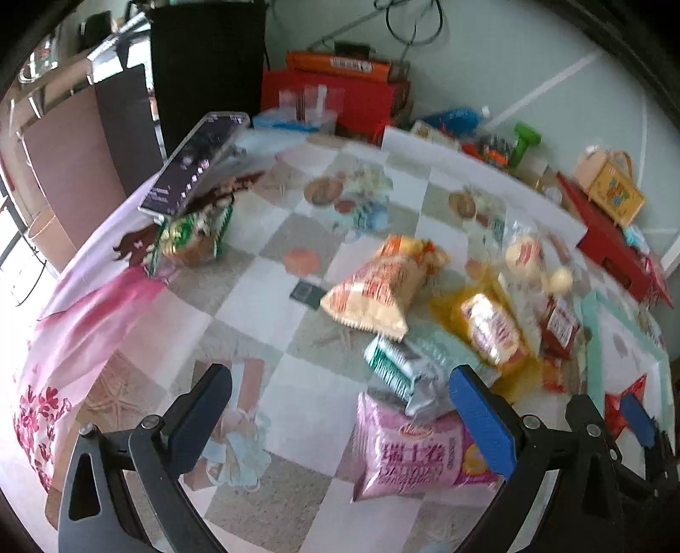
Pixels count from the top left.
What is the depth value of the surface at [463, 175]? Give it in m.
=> Approx. 0.347 m.
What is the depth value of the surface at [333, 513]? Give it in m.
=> Approx. 0.115 m.
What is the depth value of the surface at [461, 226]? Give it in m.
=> Approx. 0.272 m.
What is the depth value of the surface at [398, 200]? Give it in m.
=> Approx. 0.280 m.
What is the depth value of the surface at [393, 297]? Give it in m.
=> Approx. 0.155 m.
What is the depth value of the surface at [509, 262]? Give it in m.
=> Approx. 0.210 m.
